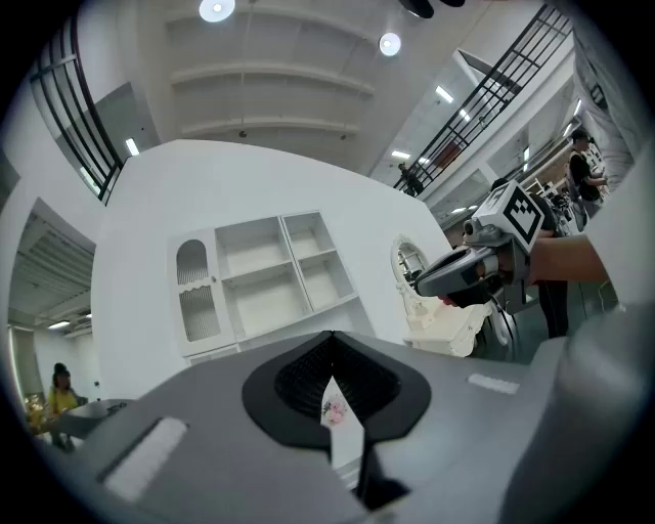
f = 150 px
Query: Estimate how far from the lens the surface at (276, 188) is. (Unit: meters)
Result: 1.272 m
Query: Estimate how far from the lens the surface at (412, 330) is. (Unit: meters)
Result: 1.162 m
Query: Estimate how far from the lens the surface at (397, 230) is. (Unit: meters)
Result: 1.574 m
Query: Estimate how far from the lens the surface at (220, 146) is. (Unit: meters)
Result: 1.285 m
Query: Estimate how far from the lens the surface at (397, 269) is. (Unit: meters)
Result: 1.328 m
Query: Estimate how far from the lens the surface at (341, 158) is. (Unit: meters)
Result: 4.531 m
